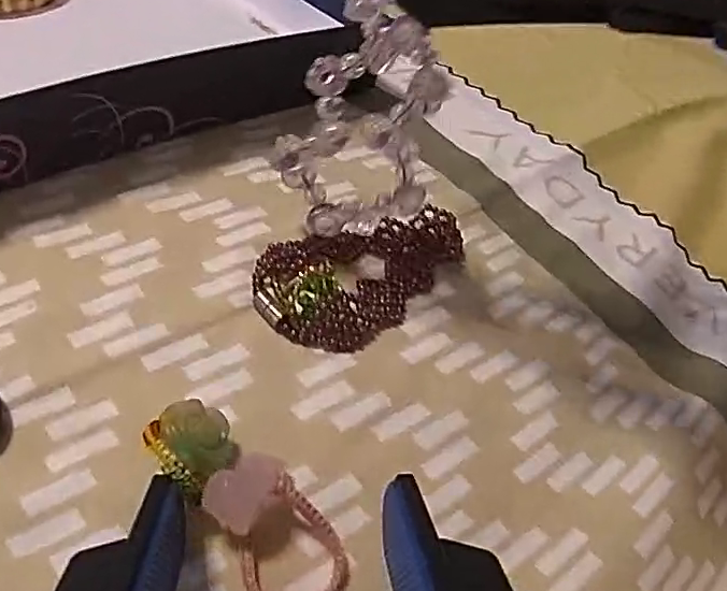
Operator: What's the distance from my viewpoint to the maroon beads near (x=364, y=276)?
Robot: 18.6cm.
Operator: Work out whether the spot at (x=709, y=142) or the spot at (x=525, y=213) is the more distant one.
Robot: The spot at (x=709, y=142).
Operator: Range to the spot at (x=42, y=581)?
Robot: 10.5cm.
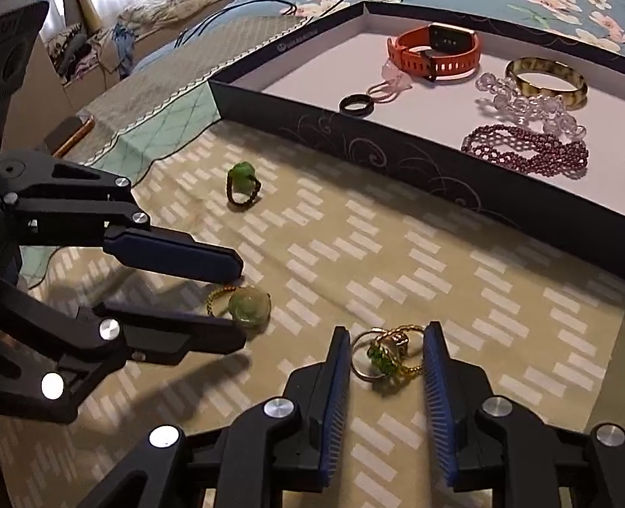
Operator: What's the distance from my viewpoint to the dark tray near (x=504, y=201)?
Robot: 14.1cm.
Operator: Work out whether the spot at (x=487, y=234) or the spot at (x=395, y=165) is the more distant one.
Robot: The spot at (x=395, y=165).
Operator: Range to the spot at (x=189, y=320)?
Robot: 12.4cm.
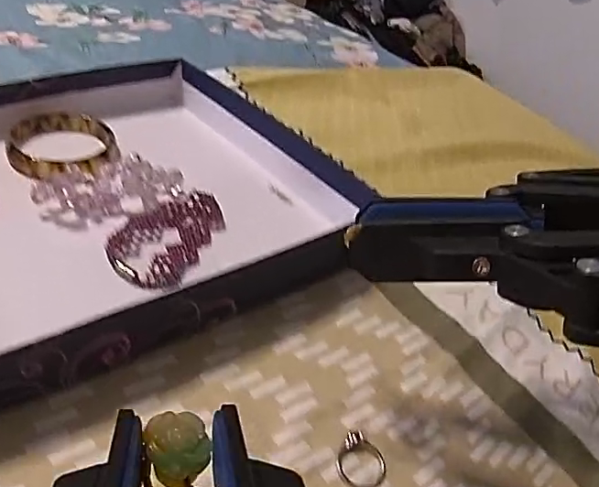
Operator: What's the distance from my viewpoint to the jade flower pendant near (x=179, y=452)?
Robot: 11.4cm.
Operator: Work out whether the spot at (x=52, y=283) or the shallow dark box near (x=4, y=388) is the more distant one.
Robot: The spot at (x=52, y=283).
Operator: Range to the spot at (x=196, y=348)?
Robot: 21.3cm.
